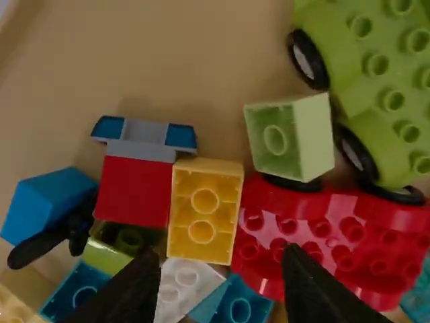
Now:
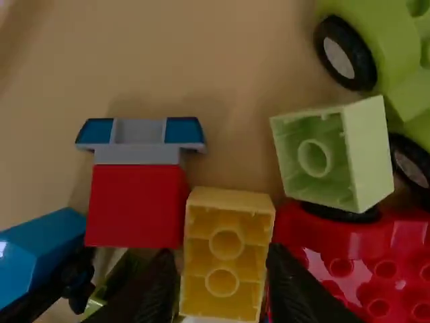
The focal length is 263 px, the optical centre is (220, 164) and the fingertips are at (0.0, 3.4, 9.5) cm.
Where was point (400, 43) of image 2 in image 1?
[345, 56]
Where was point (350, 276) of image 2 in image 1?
[295, 234]
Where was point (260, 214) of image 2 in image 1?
[232, 177]
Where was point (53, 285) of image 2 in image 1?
[59, 229]
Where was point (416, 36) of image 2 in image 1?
[357, 52]
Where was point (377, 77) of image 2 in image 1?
[329, 80]
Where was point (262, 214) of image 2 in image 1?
[233, 177]
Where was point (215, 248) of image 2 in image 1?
[196, 204]
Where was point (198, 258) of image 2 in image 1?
[182, 212]
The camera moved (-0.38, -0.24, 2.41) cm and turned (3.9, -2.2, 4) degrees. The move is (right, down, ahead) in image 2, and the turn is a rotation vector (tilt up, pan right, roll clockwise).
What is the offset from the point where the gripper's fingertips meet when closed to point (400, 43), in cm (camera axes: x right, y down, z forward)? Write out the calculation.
Same point in image 1: (345, 56)
Lens distortion: small
Without the rotation = (345, 56) rotated by (-3.9, 2.2, -4) degrees = (347, 66)
Disparity in x = 347 - 400 = -53 px
Pixels from centre = 347 - 220 = 127 px
Depth = (focal length · move right - pixels from centre · move ahead) / disparity = (263 · (-0.38) - 127 · 2.41) / (-53) = (-99.94 - 306.07) / (-53) = -406.01 / (-53) = 7.7 cm
Right of the camera = (x - centre x) · depth / focal length = (400 - 220) · 7.7 / 263 = 5.3 cm
Down from the camera = (y - centre y) · depth / focal length = (43 - 164) · 7.7 / 263 = -3.5 cm
Offset = (right, down, depth) - fingertips = (5.3, -3.5, 7.7) - (0.0, 3.4, 9.5) = (5.3, -6.9, -1.8) cm
Would closing now pinch that exact spot? no
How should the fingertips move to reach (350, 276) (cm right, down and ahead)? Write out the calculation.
Same point in image 1: (295, 234)
Lens distortion: small
Without the rotation = (295, 234) rotated by (-3.9, 2.2, -4) degrees = (313, 249)
Disparity in x = 313 - 350 = -37 px
Pixels from centre = 313 - 220 = 93 px
Depth = (focal length · move right - pixels from centre · move ahead) / disparity = (263 · (-0.38) - 93 · 2.41) / (-37) = (-99.94 - 224.13) / (-37) = -324.07 / (-37) = 8.8 cm
Right of the camera = (x - centre x) · depth / focal length = (350 - 220) · 8.8 / 263 = 4.3 cm
Down from the camera = (y - centre y) · depth / focal length = (276 - 164) · 8.8 / 263 = 3.7 cm
Offset = (right, down, depth) - fingertips = (4.3, 3.7, 8.8) - (0.0, 3.4, 9.5) = (4.3, 0.3, -0.7) cm
Would closing now pinch that exact spot? maybe
